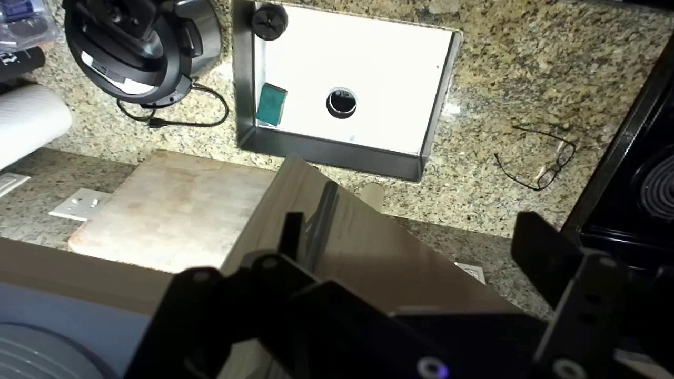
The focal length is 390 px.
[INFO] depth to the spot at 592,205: 93.6 centimeters.
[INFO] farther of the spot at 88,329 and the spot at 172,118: The spot at 172,118.
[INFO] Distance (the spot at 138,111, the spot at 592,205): 119.4 centimeters.
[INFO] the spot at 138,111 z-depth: 105.4 centimeters.
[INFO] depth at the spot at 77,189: 103.7 centimeters.
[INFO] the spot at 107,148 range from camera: 114.3 centimeters.
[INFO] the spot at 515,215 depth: 104.6 centimeters.
